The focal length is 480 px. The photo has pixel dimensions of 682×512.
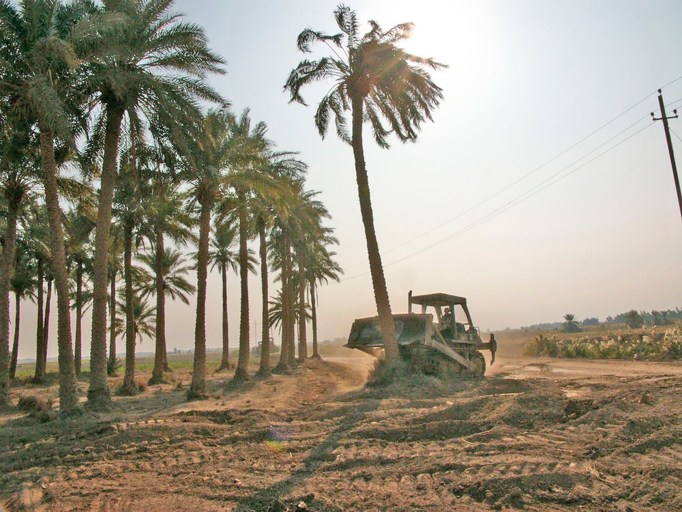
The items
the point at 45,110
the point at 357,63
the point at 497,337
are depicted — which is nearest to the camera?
the point at 45,110

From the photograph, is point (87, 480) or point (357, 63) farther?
point (357, 63)

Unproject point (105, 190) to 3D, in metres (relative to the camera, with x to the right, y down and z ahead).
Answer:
(-7.21, -1.99, 14.62)

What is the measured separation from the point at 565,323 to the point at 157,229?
67152mm

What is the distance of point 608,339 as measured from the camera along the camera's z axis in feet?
109

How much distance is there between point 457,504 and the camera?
207 inches

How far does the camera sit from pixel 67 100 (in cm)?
1439

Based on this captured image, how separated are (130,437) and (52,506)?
3.22 meters

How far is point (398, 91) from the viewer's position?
18.5m

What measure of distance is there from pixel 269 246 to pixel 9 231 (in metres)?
21.2

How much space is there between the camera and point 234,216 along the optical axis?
2586 cm

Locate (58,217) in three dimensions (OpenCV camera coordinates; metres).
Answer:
(-7.86, -1.07, 13.33)

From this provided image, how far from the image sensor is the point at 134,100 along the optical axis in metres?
15.2

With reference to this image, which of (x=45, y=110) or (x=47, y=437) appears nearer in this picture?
(x=47, y=437)

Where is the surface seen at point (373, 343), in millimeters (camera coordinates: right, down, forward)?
(1230, 3303, 18156)

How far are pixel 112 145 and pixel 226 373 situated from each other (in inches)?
838

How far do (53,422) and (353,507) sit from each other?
975 cm

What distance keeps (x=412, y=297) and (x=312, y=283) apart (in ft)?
92.4

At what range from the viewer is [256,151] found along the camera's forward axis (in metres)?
22.7

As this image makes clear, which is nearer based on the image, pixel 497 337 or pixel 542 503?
pixel 542 503

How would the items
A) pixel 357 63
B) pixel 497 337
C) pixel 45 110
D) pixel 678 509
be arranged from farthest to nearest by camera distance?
pixel 497 337 > pixel 357 63 > pixel 45 110 > pixel 678 509

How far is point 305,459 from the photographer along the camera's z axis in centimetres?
734

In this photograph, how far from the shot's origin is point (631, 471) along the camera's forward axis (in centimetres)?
590
